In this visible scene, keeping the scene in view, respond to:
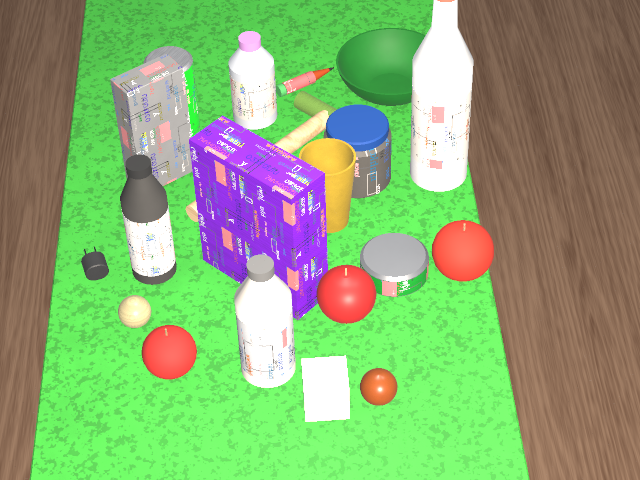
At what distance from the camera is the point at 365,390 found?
1.59 metres

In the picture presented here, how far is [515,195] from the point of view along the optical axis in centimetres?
306.0

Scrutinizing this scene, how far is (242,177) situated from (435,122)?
0.991ft

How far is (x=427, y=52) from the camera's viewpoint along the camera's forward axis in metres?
1.73

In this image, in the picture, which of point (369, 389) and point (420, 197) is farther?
point (420, 197)

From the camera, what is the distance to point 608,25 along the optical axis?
3495 mm

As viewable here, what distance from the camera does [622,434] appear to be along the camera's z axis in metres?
2.59

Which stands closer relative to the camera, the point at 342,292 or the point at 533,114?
the point at 342,292

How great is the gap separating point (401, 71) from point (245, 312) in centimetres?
62.2

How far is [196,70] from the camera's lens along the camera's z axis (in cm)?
206.9

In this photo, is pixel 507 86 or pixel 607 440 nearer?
pixel 607 440

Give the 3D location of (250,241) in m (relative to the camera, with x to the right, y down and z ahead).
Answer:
(-0.083, 0.002, 1.679)

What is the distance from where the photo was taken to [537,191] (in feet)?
10.06

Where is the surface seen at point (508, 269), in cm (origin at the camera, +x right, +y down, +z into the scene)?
(38.8, 6.1, 290.0)

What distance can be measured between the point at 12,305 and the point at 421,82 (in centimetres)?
138.0

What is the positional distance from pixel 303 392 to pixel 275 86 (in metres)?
0.53

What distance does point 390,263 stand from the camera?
1723 millimetres
